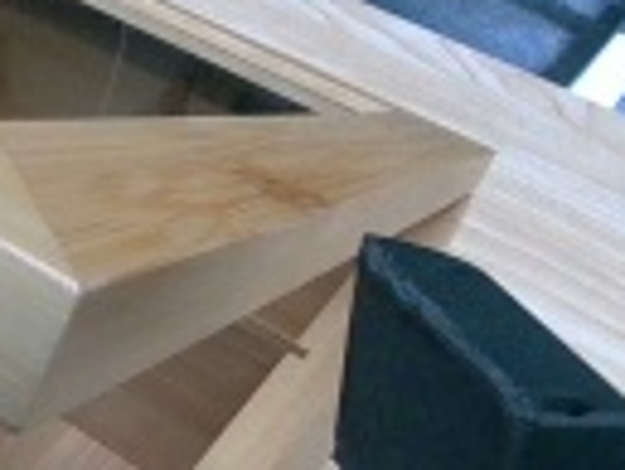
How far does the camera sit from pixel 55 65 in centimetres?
30.7

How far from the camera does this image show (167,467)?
0.870 feet

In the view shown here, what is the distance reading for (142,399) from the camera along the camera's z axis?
25.4 cm

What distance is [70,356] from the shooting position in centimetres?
7.6

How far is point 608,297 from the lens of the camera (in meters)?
0.386

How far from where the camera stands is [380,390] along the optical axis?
0.317ft

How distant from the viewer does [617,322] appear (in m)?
0.379

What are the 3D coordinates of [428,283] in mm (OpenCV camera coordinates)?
(9, 4, 95)

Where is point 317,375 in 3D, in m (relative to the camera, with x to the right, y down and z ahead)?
(0.000, 0.029, 0.222)

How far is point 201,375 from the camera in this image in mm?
239

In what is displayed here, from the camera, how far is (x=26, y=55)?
309 millimetres

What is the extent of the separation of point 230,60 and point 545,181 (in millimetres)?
175

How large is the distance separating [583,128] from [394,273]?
385 millimetres

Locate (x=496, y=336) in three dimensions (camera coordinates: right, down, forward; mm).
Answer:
(14, 8, 87)
